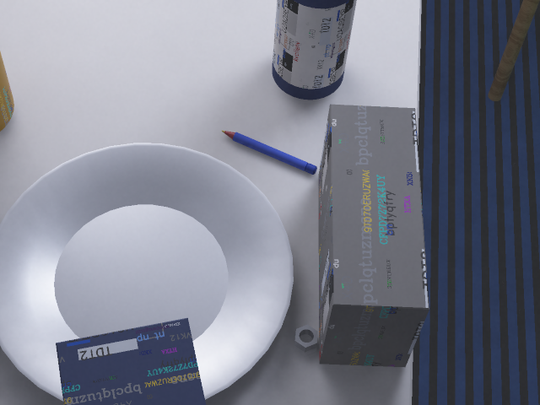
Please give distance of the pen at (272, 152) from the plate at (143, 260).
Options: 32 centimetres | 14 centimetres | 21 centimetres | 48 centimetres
14 centimetres
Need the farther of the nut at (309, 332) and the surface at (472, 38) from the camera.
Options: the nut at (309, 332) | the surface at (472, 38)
the surface at (472, 38)
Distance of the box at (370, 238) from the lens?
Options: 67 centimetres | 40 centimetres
67 centimetres
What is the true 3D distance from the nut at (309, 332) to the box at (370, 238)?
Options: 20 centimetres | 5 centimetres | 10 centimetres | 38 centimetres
10 centimetres
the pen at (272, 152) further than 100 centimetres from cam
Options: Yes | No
No
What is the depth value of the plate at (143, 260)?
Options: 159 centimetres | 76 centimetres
76 centimetres
